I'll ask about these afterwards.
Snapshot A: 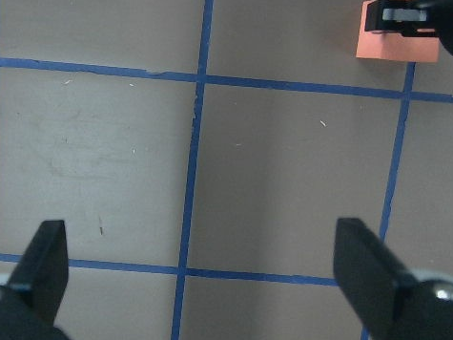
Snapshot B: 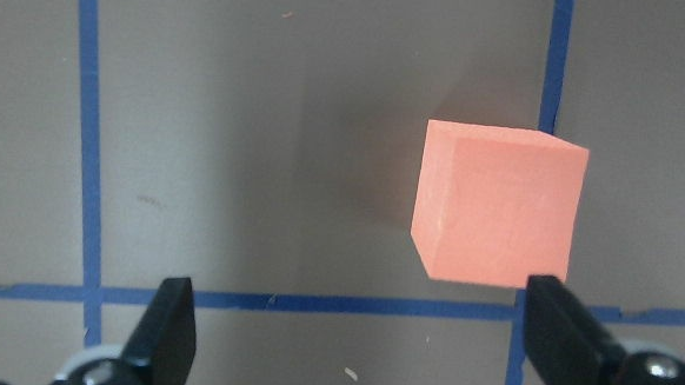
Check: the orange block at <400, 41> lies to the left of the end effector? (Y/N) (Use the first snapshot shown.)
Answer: N.
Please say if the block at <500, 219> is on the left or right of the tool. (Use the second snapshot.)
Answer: Right.
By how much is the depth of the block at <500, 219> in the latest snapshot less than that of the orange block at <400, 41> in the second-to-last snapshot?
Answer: 0.214 m.
